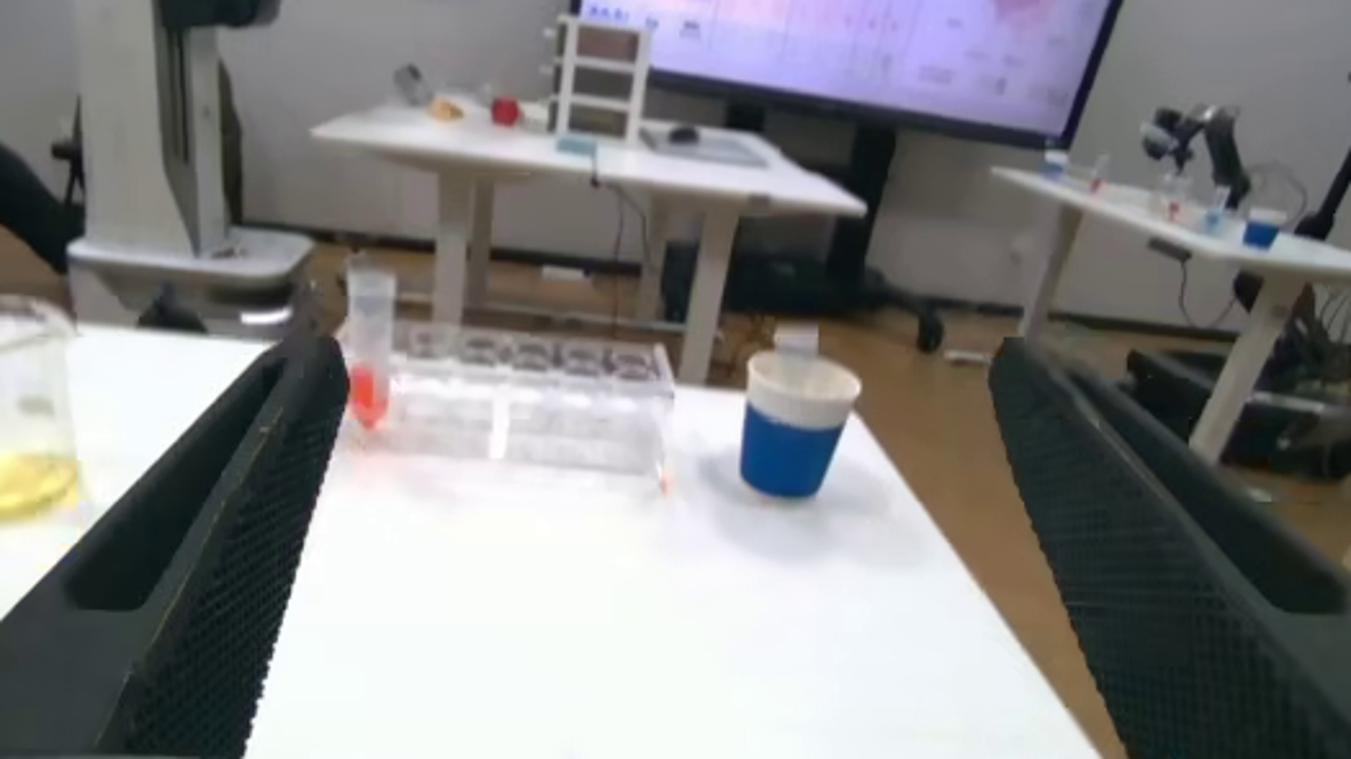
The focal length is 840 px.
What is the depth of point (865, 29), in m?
2.92
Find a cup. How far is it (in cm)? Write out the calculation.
Position in the image: (804, 387)
Opposite edges: (790, 498), (807, 355)
Span in pixels = √((807 − 790)² + (498 − 355)²) = 144 px
True span ≈ 10.3 cm
Depth = focal length × true span / span in pixels = 840 × 10.3 / 144 = 60.1 cm
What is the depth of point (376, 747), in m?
0.37
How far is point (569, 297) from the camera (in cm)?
328.7
